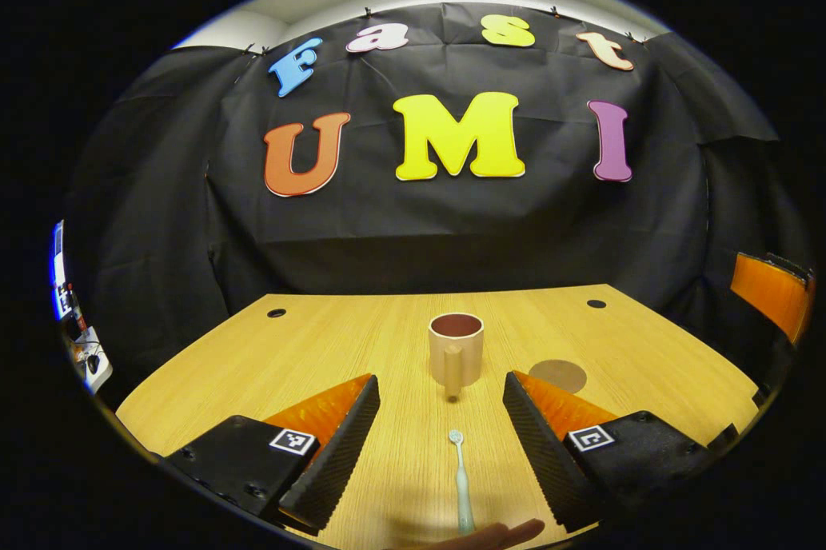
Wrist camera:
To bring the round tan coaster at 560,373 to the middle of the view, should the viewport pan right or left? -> Right.
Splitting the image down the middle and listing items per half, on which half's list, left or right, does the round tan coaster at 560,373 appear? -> Right.
